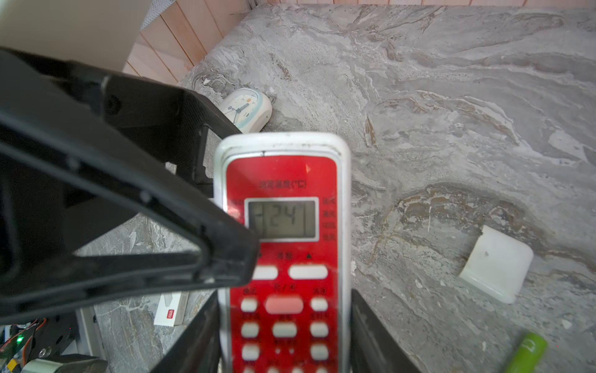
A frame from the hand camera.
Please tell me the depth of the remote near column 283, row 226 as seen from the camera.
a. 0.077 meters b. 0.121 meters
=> a. 0.077 meters
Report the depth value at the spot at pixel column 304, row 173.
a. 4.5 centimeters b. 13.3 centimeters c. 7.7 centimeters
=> c. 7.7 centimeters
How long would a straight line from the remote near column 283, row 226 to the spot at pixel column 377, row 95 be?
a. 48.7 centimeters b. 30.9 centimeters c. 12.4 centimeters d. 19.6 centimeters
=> b. 30.9 centimeters
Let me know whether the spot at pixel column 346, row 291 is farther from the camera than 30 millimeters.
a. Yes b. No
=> a. Yes
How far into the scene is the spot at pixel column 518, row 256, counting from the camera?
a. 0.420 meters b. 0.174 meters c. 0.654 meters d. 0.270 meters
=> b. 0.174 meters
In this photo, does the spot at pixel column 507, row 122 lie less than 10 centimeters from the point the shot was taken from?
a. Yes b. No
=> b. No
